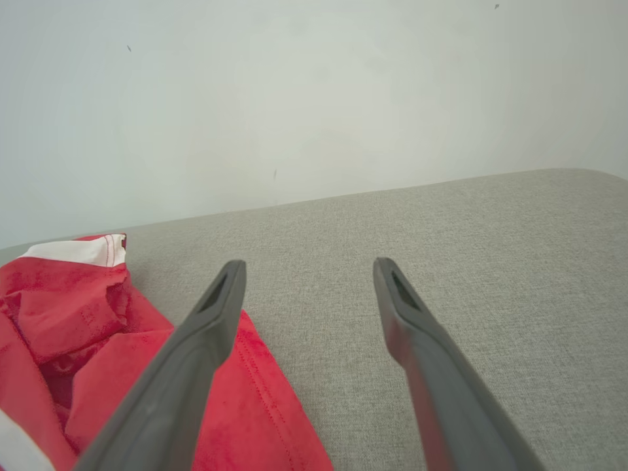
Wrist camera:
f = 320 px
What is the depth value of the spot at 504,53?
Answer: About 18.4 in
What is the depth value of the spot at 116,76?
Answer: About 20.9 in
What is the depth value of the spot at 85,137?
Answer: About 23.1 in
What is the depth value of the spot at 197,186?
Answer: About 24.3 in
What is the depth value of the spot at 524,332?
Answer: About 7.8 in
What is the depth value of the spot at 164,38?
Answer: About 19.6 in
